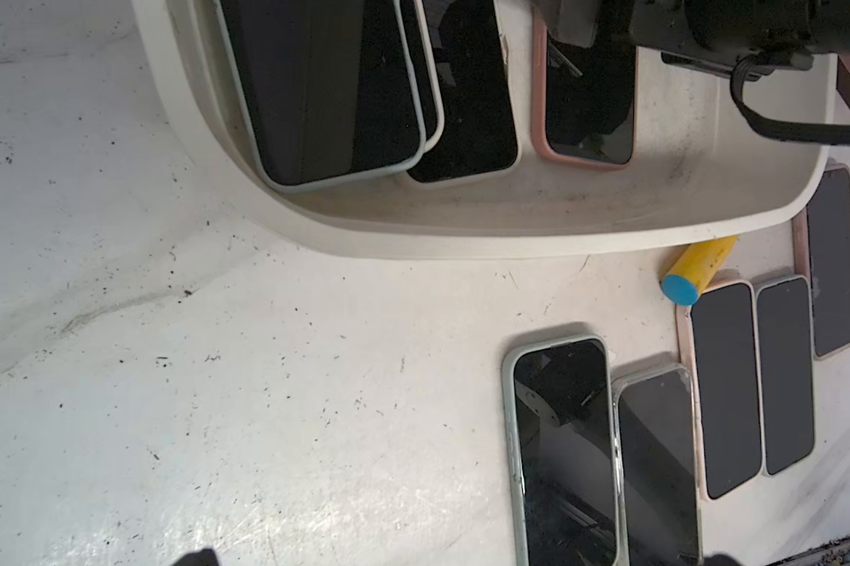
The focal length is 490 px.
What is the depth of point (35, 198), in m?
0.19
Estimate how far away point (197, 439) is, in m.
0.22
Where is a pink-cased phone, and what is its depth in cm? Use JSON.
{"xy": [548, 153], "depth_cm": 29.2}
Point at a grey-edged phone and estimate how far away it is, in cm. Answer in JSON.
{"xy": [785, 298], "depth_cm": 40.2}
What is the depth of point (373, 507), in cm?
25.9
